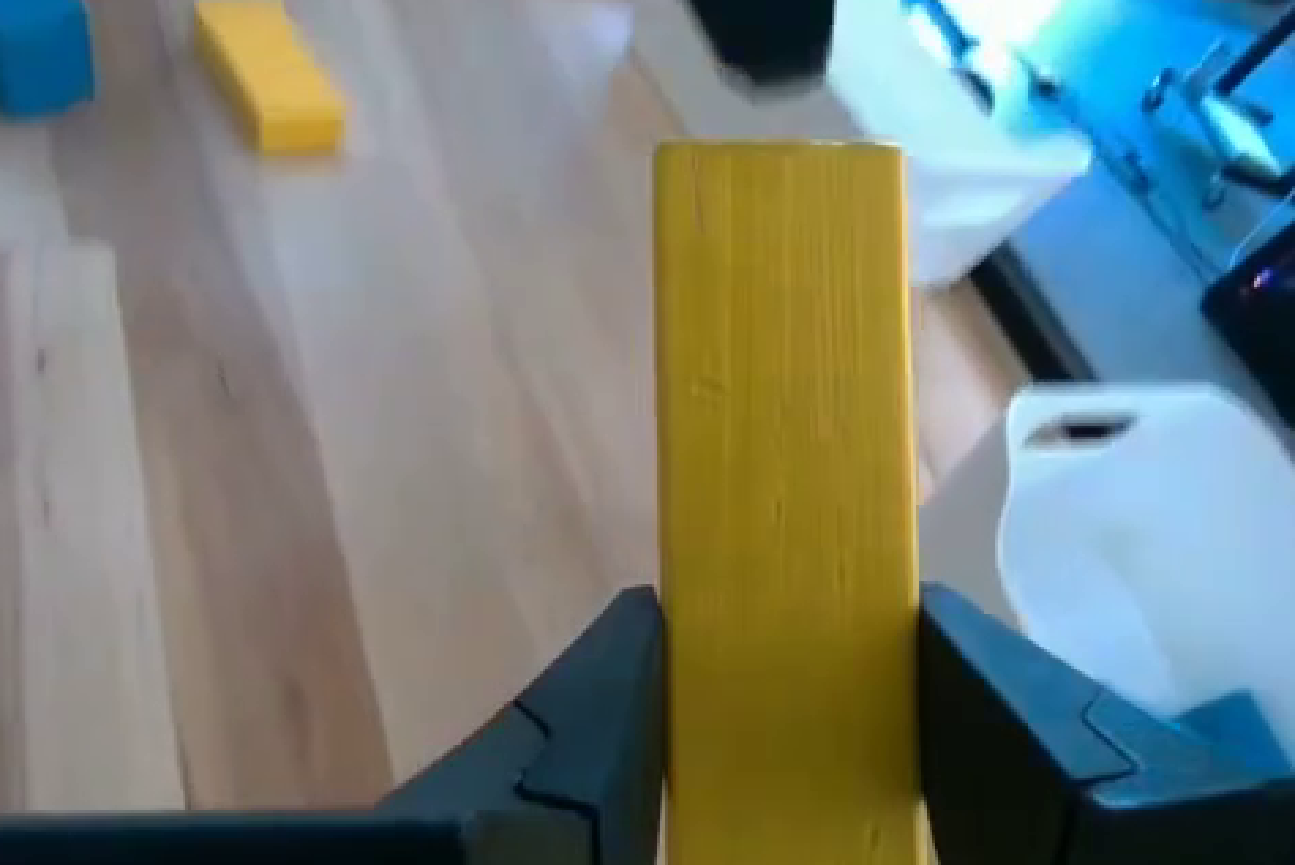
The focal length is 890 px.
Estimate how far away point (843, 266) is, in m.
0.11
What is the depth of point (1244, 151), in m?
3.05
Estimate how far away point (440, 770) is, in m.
0.07
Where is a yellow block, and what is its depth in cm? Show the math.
Position in the image: (791, 585)
Edges: (660, 546), (913, 540)
Apparent span = sqrt((913 - 660)^2 + (546 - 540)^2) = 253 px
Actual span: about 3.0 cm
Depth = focal length * actual span / apparent span = 890 * 3.0 / 253 = 10.6 cm
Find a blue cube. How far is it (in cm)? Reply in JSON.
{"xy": [9, 25], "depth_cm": 24.7}
